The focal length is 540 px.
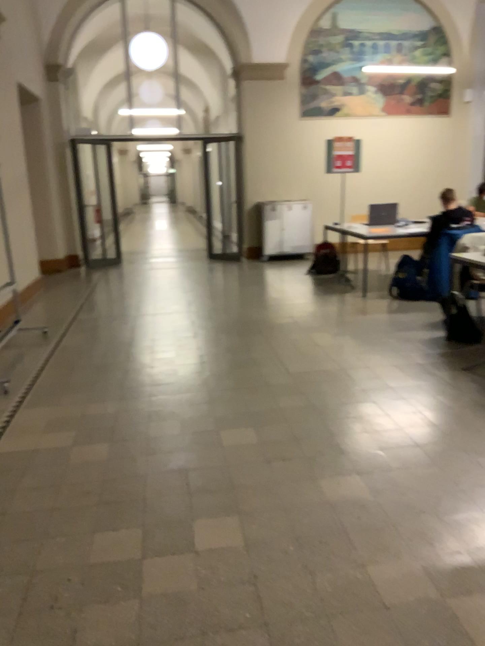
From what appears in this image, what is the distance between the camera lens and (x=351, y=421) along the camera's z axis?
3.10 metres

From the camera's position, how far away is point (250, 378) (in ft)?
12.5

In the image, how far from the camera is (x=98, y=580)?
1.91m

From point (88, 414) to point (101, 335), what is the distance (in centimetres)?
165

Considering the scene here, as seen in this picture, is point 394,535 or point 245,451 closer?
point 394,535

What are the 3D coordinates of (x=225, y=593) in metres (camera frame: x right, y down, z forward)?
(-0.06, 0.95, 1.85)

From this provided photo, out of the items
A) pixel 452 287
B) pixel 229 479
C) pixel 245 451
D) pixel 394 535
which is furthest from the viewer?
pixel 452 287

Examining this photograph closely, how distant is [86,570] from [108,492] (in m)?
0.51

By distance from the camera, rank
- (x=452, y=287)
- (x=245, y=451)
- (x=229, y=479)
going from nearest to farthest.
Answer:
(x=229, y=479) < (x=245, y=451) < (x=452, y=287)

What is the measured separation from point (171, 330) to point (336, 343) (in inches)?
58.9

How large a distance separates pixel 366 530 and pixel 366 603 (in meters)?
0.39

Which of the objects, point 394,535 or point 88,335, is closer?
point 394,535

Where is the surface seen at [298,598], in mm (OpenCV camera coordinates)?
(190, 946, 1813)

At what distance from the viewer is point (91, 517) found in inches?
89.4

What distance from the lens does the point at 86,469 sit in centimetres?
266

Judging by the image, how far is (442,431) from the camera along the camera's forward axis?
9.66 ft

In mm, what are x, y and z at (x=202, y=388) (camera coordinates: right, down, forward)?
(-264, 489, 3633)

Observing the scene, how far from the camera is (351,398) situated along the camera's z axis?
11.2ft

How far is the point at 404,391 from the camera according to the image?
11.5 feet

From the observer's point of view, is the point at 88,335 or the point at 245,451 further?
the point at 88,335

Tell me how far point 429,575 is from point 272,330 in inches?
123

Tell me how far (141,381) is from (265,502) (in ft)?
5.54

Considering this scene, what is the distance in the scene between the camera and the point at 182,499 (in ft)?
7.80
